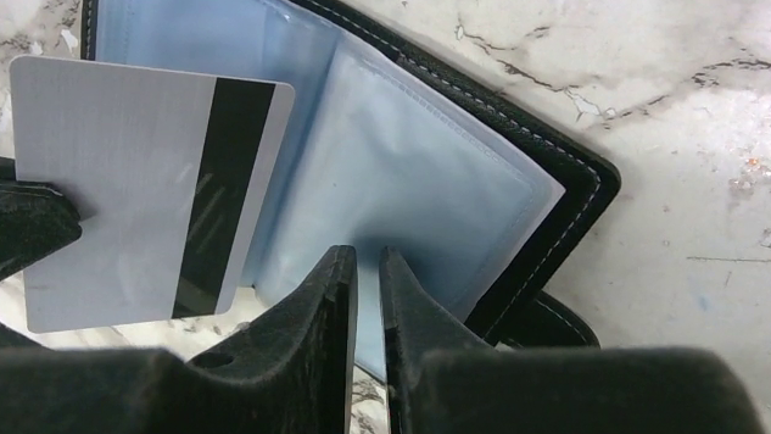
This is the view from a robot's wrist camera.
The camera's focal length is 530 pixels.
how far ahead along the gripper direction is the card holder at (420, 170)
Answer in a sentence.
The remaining forward travel before the fingers are even with the card holder at (420, 170) is 0.9 cm.
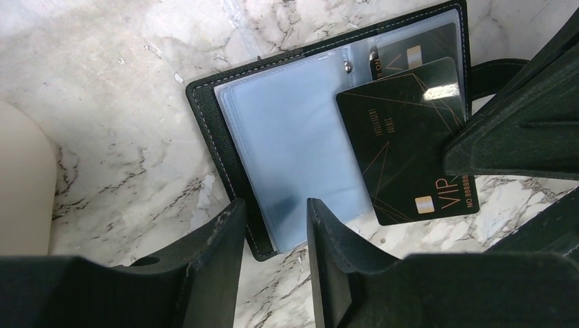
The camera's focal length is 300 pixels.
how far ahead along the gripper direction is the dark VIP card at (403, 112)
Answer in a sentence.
The remaining forward travel before the fingers are even with the dark VIP card at (403, 112) is 3.3 cm.
